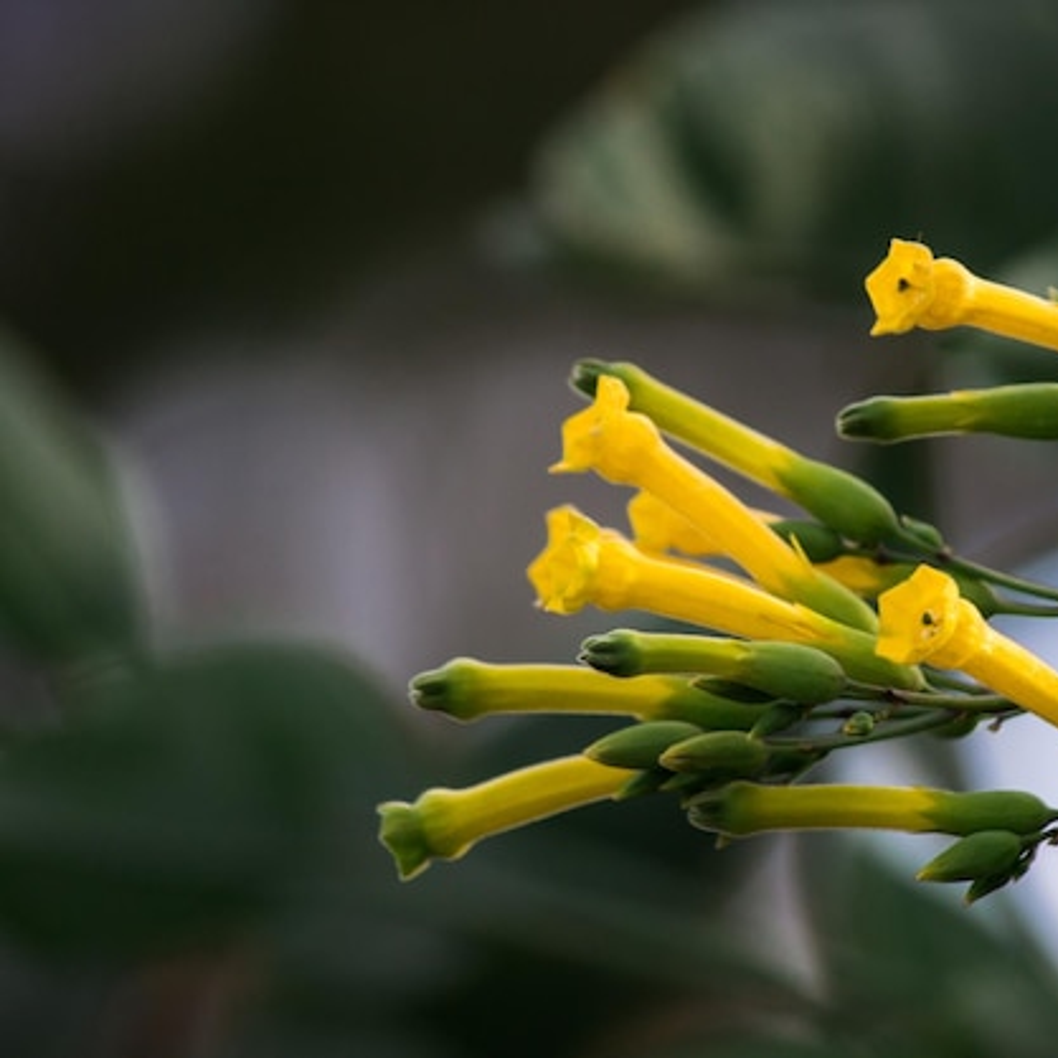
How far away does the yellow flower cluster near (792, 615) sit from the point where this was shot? 26.8cm
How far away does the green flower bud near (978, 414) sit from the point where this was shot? 27.4cm
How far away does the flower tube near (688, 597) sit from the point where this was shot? 26.8cm
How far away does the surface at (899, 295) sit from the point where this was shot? 26.0cm
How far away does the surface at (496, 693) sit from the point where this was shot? 26.6cm
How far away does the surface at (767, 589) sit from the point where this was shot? 27.5cm
